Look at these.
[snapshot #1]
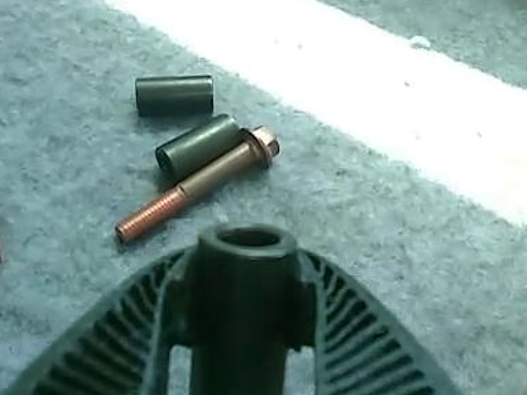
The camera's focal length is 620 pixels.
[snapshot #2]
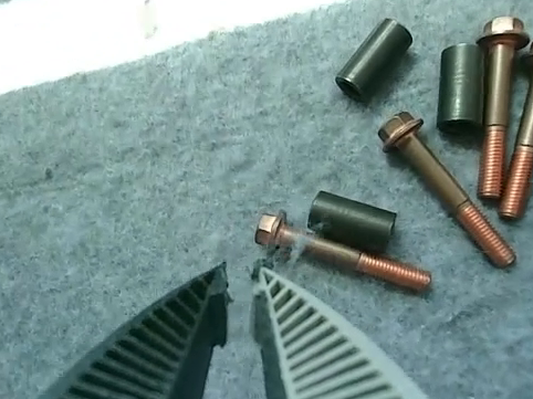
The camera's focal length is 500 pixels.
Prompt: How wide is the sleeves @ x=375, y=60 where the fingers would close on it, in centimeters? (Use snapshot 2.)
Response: 1.9 cm

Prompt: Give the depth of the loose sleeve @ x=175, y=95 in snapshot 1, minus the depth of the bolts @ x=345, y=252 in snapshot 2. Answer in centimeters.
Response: 6.5 cm

